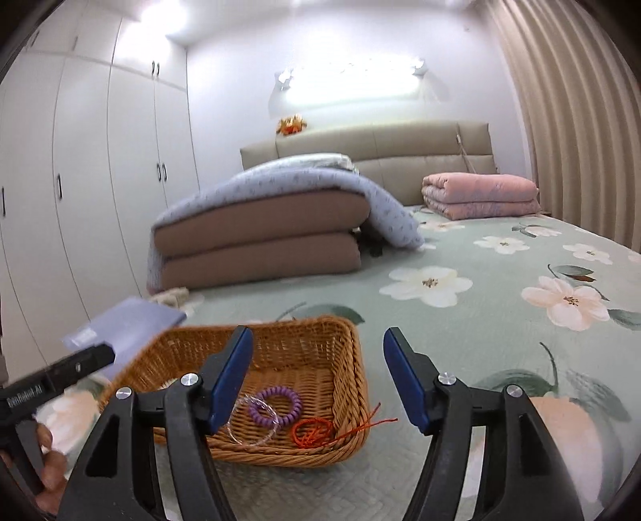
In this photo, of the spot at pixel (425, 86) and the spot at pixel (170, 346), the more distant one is the spot at pixel (425, 86).
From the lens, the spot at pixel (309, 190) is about 60.0 cm away.
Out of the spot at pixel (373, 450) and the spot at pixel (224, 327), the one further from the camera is the spot at pixel (224, 327).
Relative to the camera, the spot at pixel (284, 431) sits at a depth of 19.6 cm.
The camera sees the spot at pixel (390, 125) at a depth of 144.6 cm.
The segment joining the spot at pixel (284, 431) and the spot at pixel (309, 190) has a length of 53.4 cm.
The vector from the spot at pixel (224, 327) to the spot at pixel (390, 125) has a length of 166.8 cm.
